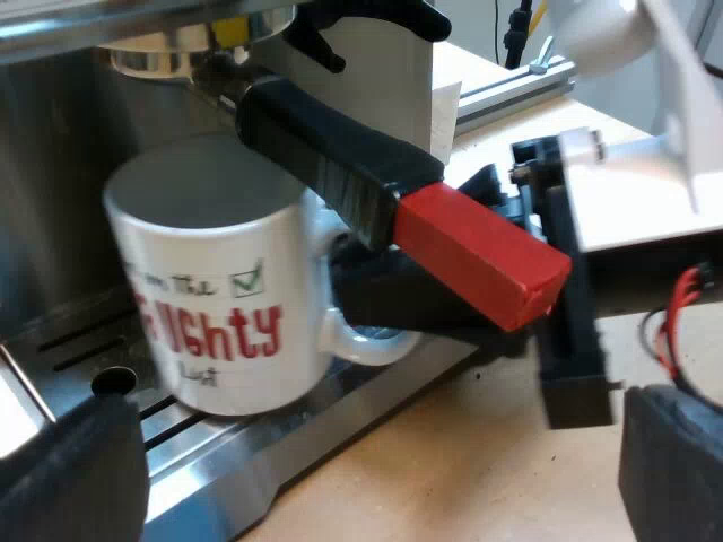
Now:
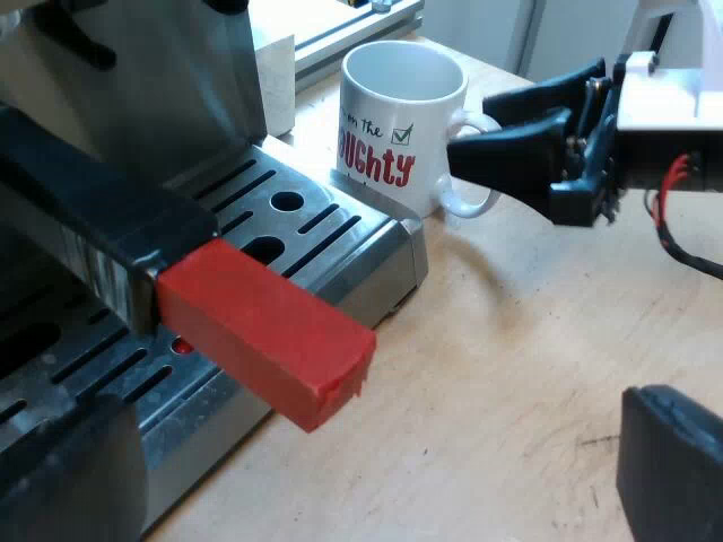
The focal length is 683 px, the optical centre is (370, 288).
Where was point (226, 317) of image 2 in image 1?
[452, 232]
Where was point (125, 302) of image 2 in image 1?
[371, 220]
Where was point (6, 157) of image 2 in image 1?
[286, 109]
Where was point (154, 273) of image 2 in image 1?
[397, 196]
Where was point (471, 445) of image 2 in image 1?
[598, 460]
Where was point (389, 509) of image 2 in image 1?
[514, 502]
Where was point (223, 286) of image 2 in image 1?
[448, 211]
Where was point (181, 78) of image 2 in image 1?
[371, 102]
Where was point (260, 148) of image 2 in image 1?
hidden
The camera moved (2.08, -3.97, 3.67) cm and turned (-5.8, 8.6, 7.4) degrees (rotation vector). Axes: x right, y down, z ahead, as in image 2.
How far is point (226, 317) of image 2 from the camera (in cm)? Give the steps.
Same point in image 1: (452, 232)
Lens distortion: small
With the camera's turn undone = (452, 232) rotated by (5.8, -8.6, -7.4) degrees = (337, 159)
Shift in y = 159 - 317 = -158 px
Pixels from centre = 159 - 288 = -129 px
Depth = (focal length * move down - pixels from centre * move ahead) / shift = (683 * (-3.97) - (-129) * 3.67) / (-158) = (-2711.51 - (-473.43)) / (-158) = -2238.08 / (-158) = 14.2 cm
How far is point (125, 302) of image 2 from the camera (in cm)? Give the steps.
Same point in image 1: (371, 220)
Lens distortion: small
With the camera's turn undone = (371, 220) rotated by (5.8, -8.6, -7.4) degrees = (254, 155)
Shift in y = 155 - 302 = -147 px
Pixels from centre = 155 - 288 = -133 px
Depth = (focal length * move down - pixels from centre * move ahead) / shift = (683 * (-3.97) - (-133) * 3.67) / (-147) = (-2711.51 - (-488.11)) / (-147) = -2223.4 / (-147) = 15.1 cm
